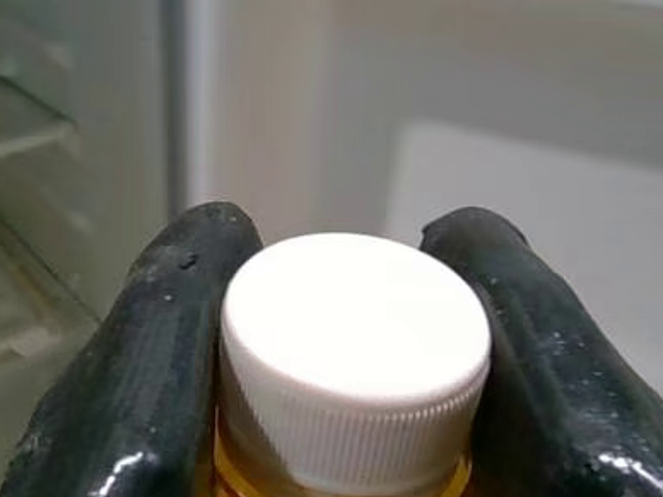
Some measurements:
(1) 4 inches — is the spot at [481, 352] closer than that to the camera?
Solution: yes
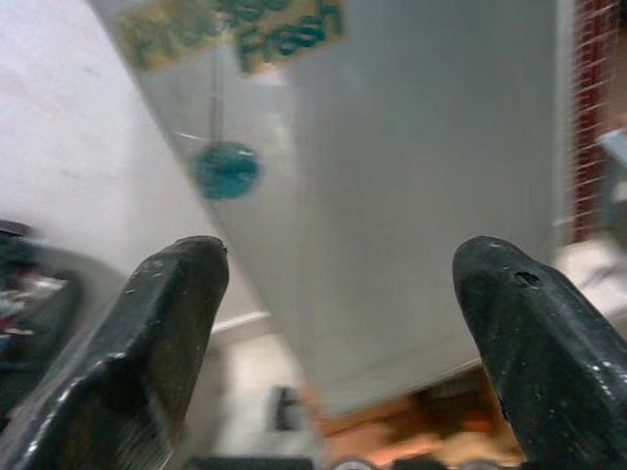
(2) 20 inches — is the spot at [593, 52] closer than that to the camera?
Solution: no
